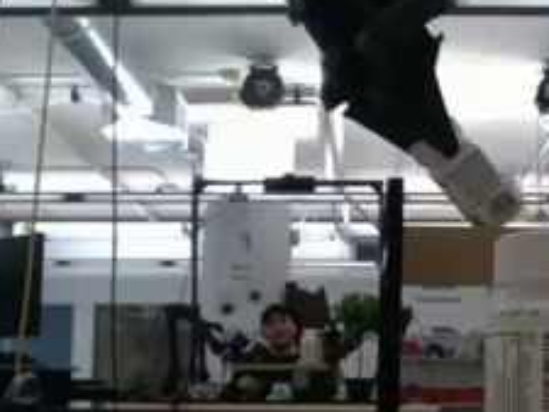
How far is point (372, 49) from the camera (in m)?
0.469
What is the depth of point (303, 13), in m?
0.537
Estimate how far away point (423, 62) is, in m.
0.521
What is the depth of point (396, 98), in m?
0.521
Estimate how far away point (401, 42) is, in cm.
46.7
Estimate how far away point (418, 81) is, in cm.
53.0
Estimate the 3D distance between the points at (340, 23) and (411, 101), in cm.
7.0
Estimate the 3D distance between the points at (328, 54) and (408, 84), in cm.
6.3
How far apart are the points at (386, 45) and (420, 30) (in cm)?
2.3
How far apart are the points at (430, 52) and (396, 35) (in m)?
0.056
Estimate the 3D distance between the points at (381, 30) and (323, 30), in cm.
8.5
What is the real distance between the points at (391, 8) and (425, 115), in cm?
8.6
